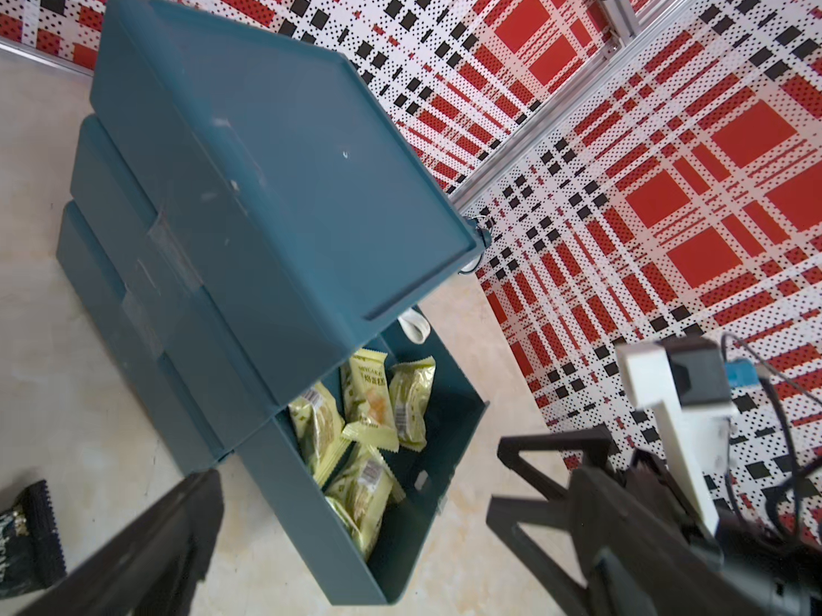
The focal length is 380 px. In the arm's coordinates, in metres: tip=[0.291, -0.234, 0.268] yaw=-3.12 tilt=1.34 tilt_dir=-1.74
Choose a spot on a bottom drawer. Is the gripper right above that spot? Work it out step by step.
Bottom drawer: at (354, 582)
Where the gripper would land: (321, 523)
Error right in the picture ≈ 0.085 m
Error up in the picture ≈ 0.007 m (measured parallel to the ground, though from here the point appears below the landing spot)
Picture right, in the arm's axes = (cos(yaw), sin(yaw)) = (cos(-3.12), sin(-3.12)) = (-1.000, -0.022)
Picture up, in the arm's axes = (-sin(yaw), cos(yaw)) = (0.022, -1.000)
Move = error right * picture right + error up * picture up = 0.085 * (-1.000, -0.022) + 0.007 * (0.022, -1.000) = (-0.085, -0.009) m
Goal = tip + move = (0.291, -0.234) + (-0.085, -0.009) = (0.206, -0.243) m
Distance to move = sqrt((-0.085)^2 + (-0.009)^2) = 0.085 m
Lined up (within 0.02 m)? 0.085 >= 0.02, so no
